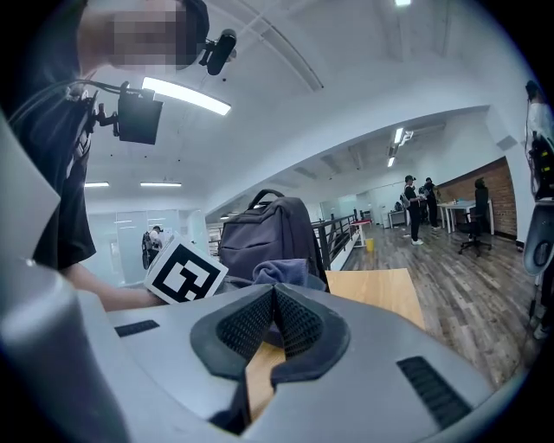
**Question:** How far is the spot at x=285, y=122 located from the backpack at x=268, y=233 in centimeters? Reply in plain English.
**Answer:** That's roughly 287 centimetres.

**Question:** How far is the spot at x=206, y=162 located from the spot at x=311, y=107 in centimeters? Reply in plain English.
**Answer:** That's roughly 355 centimetres.

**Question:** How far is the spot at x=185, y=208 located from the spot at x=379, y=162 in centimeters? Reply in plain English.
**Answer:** That's roughly 819 centimetres.

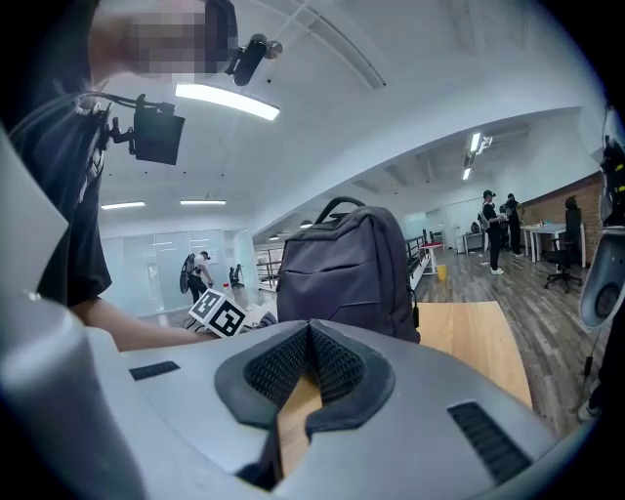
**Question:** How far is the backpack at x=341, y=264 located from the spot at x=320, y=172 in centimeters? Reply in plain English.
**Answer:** That's roughly 284 centimetres.

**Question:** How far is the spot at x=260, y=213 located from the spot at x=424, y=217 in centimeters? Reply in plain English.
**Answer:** That's roughly 606 centimetres.

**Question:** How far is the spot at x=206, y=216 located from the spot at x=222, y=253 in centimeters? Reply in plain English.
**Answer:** That's roughly 136 centimetres.

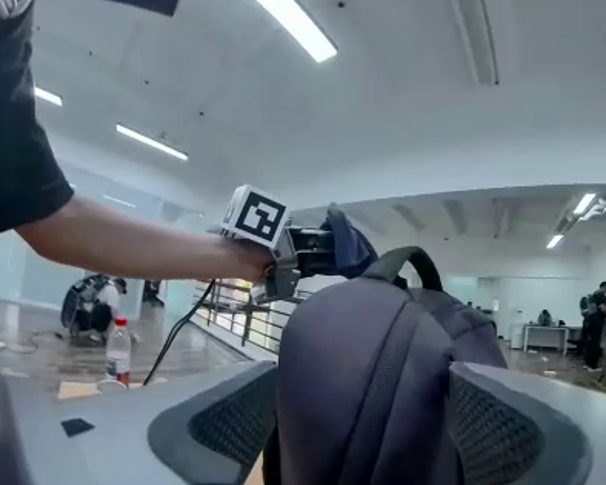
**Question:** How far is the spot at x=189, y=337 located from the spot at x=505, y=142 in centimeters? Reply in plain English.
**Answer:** That's roughly 491 centimetres.

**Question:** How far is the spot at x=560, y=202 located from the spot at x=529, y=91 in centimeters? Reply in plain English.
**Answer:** That's roughly 321 centimetres.

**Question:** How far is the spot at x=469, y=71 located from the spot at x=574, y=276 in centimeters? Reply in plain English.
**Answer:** That's roughly 521 centimetres.

